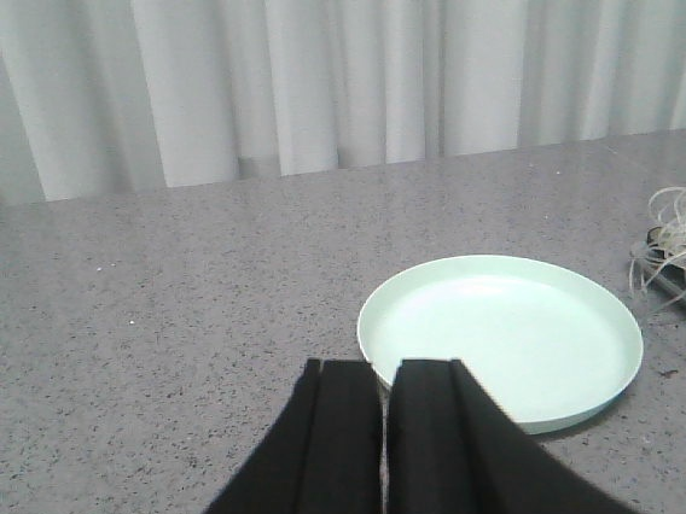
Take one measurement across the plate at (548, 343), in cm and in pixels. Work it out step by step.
Physical span ≈ 18.1 cm
Edges: (372, 294), (632, 377)
Apparent span = sqrt((632 - 372)^2 + (377 - 294)^2) = 273 px
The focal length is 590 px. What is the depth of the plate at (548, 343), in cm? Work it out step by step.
Depth = focal length * physical span / apparent span = 590 * 18.1 / 273 = 39.1 cm
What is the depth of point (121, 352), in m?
0.42
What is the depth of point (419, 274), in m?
0.46
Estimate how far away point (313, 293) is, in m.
0.48
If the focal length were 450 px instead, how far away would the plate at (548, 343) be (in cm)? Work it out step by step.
Depth = focal length * physical span / apparent span = 450 * 18.1 / 273 = 29.8 cm
